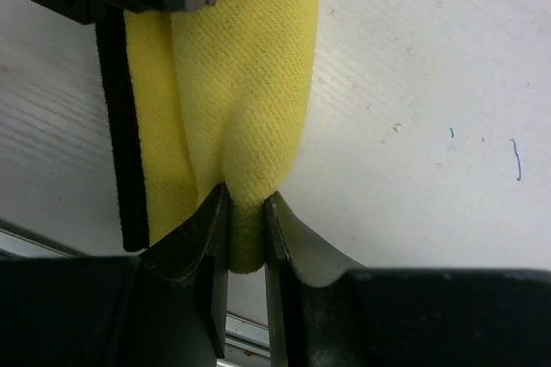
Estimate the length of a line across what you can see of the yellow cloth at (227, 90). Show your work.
True size ≈ 6.4 cm
Edge pixels: (133, 87), (308, 94)
Apparent size = sqrt((308 - 133)^2 + (94 - 87)^2) = 175 px
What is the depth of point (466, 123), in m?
0.19
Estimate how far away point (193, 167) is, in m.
0.14
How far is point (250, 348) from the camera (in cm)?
18.5
